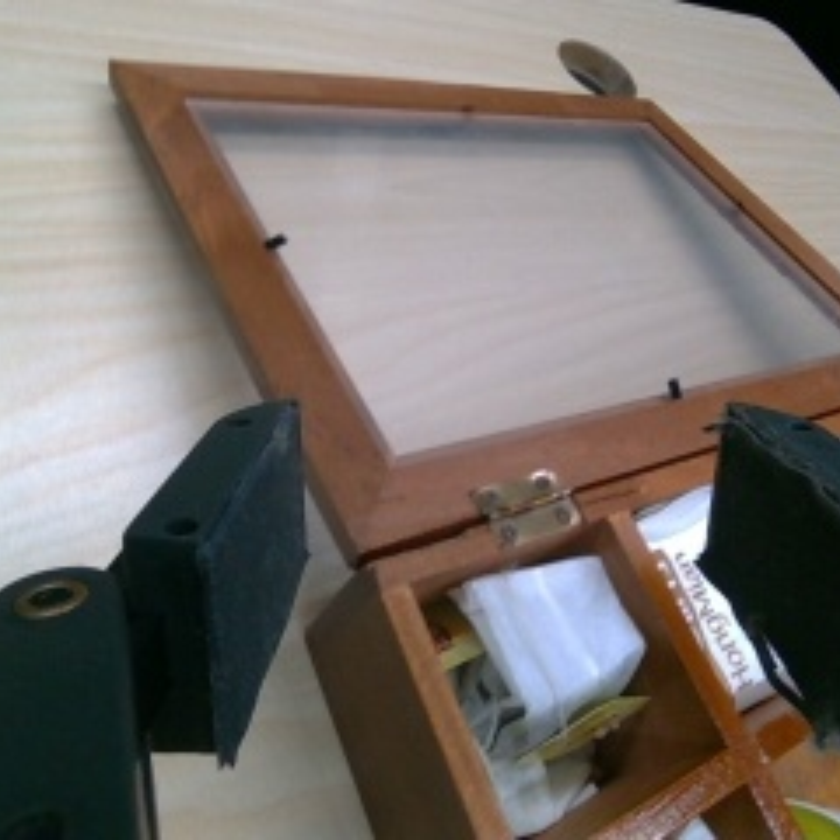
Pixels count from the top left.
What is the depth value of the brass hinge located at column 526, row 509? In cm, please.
Approximately 17.5 centimetres
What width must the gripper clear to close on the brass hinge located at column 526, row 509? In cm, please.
Approximately 1.4 centimetres
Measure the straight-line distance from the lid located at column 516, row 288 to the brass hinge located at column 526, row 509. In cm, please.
Approximately 13.6 centimetres
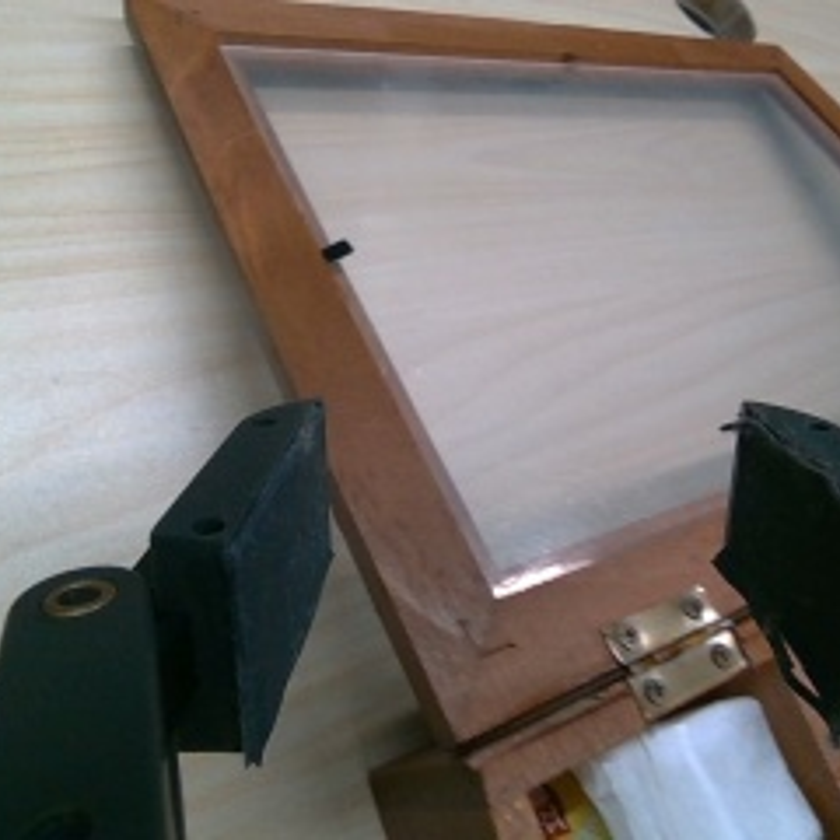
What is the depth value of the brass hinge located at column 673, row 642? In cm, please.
Approximately 13.0 centimetres
